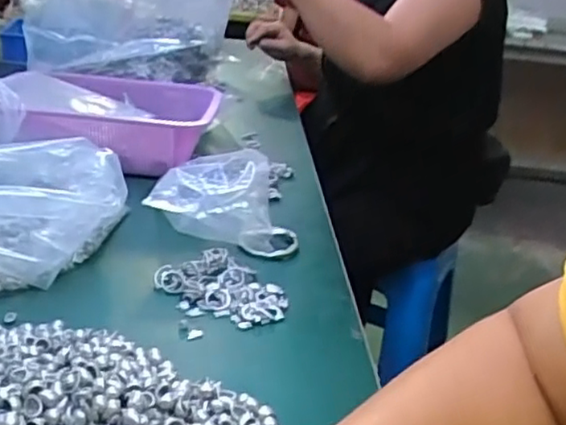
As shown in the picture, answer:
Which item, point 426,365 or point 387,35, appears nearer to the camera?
point 426,365

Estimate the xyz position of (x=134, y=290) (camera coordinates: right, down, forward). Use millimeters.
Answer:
(-126, 66, 536)

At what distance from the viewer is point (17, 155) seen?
1.942ft

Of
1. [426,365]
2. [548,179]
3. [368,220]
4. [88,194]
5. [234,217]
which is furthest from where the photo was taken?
[548,179]

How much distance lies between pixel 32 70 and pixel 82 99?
0.117 m

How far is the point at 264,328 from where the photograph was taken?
503mm

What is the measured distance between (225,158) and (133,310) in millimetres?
216

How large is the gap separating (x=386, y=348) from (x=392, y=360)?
0.026 m

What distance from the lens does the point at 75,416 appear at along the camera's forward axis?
351 millimetres

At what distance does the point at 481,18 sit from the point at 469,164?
259mm

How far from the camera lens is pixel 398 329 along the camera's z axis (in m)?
1.304

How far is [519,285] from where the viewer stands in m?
2.089

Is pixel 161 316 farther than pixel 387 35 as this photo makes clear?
No

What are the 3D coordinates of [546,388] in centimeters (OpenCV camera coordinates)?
(14.0, 9.4, 35.6)

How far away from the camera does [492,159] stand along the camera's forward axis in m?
1.172

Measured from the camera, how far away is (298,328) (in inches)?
20.26

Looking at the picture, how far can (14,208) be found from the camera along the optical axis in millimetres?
482

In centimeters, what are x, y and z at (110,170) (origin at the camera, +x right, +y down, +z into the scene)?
(-16.0, -3.9, 58.1)

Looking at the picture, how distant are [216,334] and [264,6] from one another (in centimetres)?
181.5

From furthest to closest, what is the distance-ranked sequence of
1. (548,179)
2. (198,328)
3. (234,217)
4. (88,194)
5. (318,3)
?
(548,179) > (318,3) > (234,217) > (88,194) > (198,328)

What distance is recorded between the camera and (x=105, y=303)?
1.665 feet

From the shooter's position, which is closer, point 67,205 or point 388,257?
point 67,205

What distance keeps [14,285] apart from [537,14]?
227.3 centimetres
